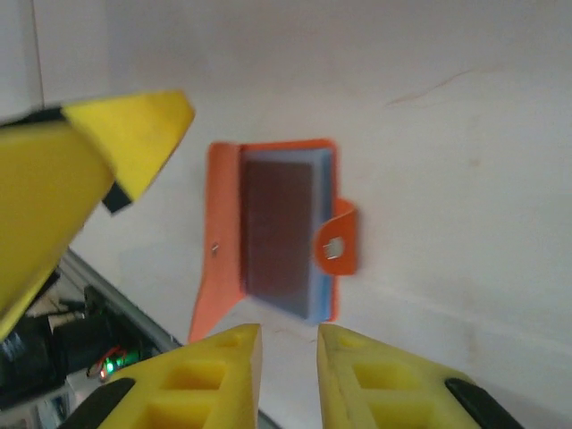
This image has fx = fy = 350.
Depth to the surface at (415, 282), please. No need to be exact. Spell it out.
sixteen centimetres
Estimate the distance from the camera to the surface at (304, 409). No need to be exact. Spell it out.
twenty-three centimetres
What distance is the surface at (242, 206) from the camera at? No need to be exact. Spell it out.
twenty-three centimetres
